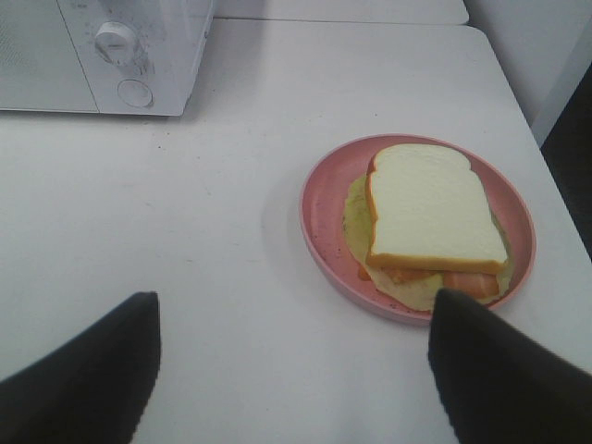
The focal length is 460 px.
Operator: Along the viewing direction, how far away is the sandwich near (432, 220)?
Robot: 38.4 centimeters
Operator: distance camera the round pink plate near (319, 215)
Robot: 43.3 centimeters
Operator: Could you tell me how far apart the microwave near (103, 55) and the sandwich near (432, 220) really are?
Robot: 33.8 centimeters
Operator: how far away is the white table near (231, 185) from the camera in this shot
Robot: 47.2 centimeters
Operator: Tell which is farther away: the microwave near (103, 55) or the spot at pixel (499, 55).
Robot: the spot at pixel (499, 55)
Operator: Next: depth of the spot at pixel (70, 90) minus depth of the spot at pixel (95, 37).
Robot: 6.6 centimeters
